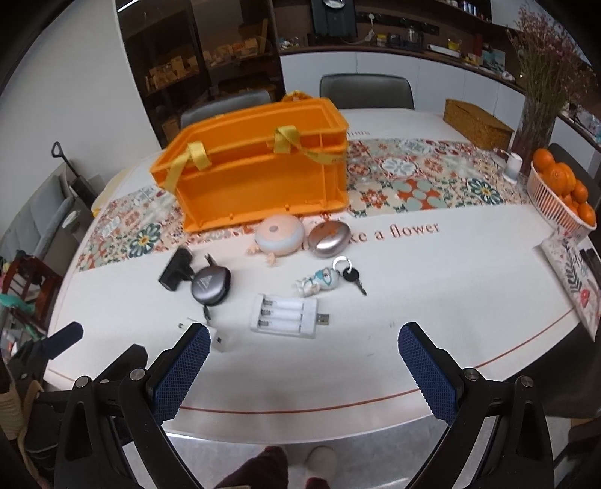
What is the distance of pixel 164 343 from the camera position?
262 mm

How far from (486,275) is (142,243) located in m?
0.622

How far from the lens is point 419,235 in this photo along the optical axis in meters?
0.326

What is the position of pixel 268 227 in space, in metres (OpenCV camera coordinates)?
(-0.050, -0.045, 0.321)

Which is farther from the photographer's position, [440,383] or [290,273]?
[290,273]

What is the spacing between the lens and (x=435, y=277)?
11.01 inches

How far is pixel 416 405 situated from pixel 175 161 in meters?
0.419

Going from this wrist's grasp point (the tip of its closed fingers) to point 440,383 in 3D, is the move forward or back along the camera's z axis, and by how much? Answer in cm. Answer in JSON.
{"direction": "back", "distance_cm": 6.2}

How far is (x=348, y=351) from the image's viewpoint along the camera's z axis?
0.785 ft

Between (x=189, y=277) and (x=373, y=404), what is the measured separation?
29.7cm

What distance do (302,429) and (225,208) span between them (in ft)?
1.085

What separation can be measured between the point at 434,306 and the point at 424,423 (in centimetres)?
81.1

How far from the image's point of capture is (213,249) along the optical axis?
354mm

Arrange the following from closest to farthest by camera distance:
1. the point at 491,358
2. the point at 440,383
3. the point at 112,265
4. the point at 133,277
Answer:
the point at 440,383 < the point at 491,358 < the point at 133,277 < the point at 112,265

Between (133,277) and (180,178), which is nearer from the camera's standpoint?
(180,178)

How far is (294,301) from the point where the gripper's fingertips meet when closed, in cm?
15.0

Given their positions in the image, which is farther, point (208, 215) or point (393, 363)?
point (208, 215)

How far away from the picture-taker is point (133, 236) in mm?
415

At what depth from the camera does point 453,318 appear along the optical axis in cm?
24.2

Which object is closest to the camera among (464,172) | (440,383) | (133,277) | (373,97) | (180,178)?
(440,383)

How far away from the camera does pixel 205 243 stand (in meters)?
0.365

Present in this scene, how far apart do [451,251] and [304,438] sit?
12.53 inches

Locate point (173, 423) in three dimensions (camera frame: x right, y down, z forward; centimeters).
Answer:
(-15.8, 19.9, 19.4)

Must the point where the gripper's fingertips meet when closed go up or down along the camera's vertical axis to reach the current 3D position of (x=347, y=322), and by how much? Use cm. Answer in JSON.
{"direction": "down", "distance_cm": 3.8}

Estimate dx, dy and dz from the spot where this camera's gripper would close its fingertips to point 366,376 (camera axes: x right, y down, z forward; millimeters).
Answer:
(65, 89, 90)

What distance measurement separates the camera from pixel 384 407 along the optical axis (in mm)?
195

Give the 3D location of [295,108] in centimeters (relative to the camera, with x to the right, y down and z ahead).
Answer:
(-1.7, -28.6, 37.5)
